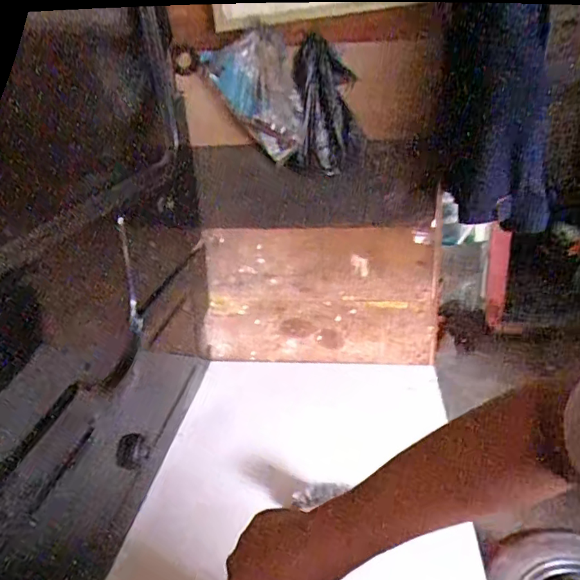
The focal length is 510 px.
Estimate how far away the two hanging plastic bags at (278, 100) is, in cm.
103.6
